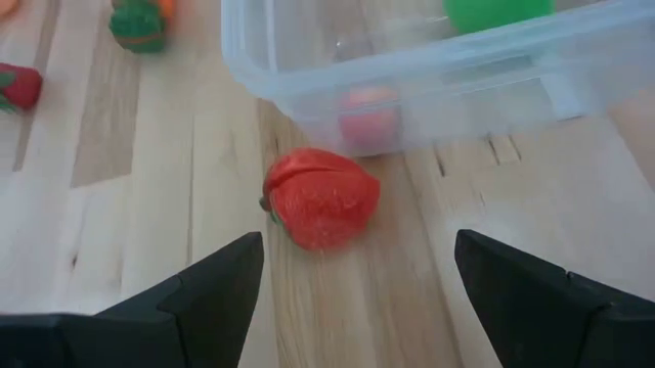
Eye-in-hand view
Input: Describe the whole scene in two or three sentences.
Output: Several colourful items that look like toy fruits or vegetables are scattered on a light wooden surface, with a red one near the middle. A clear plastic container at the top has something green and something pinkish-red showing in or through it. Two dark gripper fingers come in from the bottom corners.
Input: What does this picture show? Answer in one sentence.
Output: A gripper's two dark fingers reach toward a red toy fruit or vegetable on a wooden surface, near a clear plastic container.
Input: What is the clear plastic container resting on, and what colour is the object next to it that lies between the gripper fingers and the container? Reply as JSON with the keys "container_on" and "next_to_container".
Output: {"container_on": "wooden surface", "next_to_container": "red"}
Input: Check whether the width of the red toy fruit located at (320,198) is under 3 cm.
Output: nope
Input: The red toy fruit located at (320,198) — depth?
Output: Looking through the camera, the red toy fruit located at (320,198) is about 13.3 cm away.
